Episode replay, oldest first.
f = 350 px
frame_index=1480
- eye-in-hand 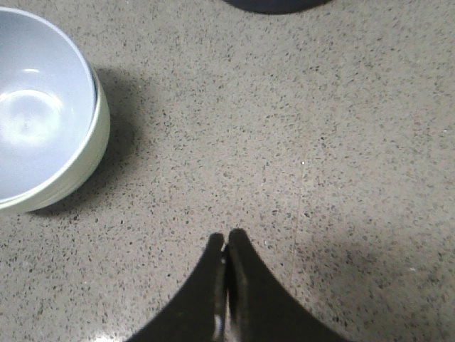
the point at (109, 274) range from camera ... 10 in
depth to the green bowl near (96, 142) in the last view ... 9 in
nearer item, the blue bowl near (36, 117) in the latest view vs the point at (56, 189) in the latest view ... The point at (56, 189) in the latest view
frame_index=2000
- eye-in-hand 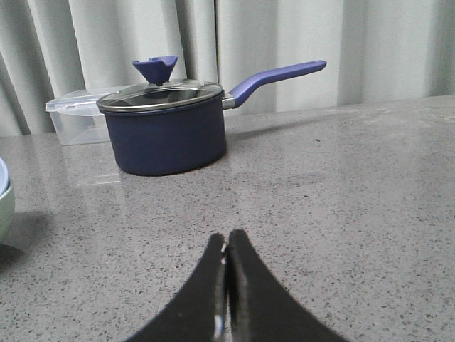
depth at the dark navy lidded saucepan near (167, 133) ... 17 in
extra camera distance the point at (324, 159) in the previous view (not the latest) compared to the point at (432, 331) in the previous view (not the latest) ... 2 in
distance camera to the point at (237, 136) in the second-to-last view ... 11 in
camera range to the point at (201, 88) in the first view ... 12 in
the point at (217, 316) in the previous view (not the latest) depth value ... 3 in
